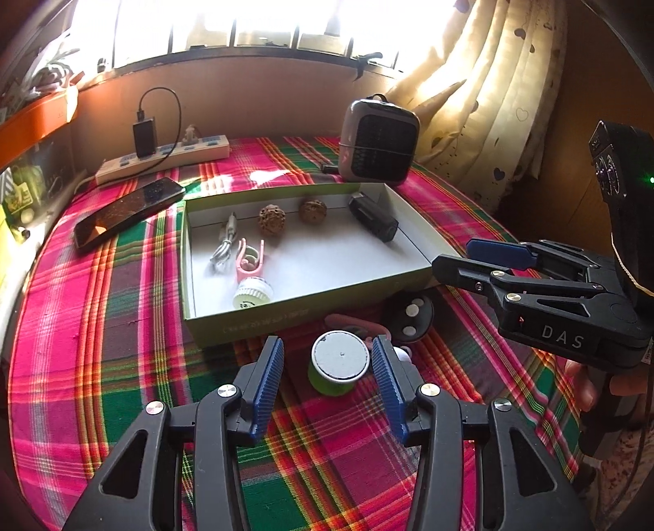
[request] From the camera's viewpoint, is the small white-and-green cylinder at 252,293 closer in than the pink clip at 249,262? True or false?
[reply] True.
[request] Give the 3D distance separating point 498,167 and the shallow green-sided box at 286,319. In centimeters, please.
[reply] Roughly 93.8 centimeters.
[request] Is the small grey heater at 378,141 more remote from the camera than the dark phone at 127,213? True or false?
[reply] True.
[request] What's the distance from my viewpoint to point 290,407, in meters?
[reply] Roughly 0.141 meters.
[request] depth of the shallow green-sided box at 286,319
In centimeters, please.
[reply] Roughly 16.6 centimeters.
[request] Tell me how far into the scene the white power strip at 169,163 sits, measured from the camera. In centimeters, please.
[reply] Roughly 32.7 centimeters.
